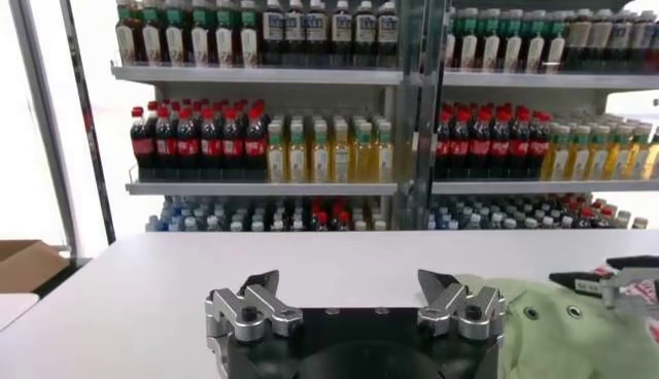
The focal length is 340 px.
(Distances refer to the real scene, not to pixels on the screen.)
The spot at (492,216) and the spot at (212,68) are 42.2 inches apart.
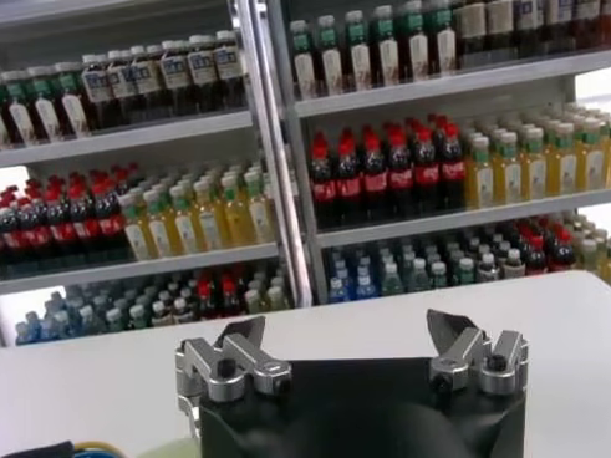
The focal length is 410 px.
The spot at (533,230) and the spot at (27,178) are 69.8 inches apart.
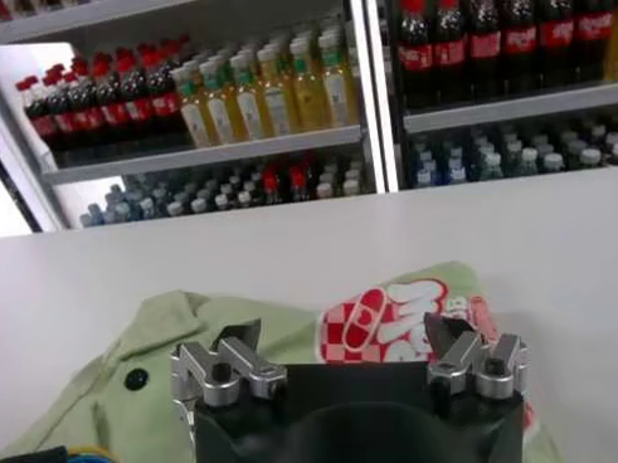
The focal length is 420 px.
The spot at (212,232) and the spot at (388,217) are 8.0 inches apart.
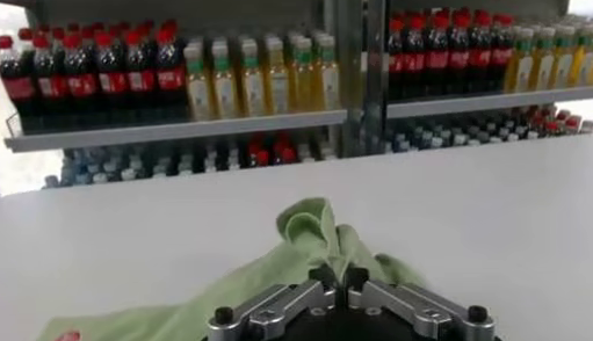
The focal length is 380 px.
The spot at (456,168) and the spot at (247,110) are 26.5 inches apart.
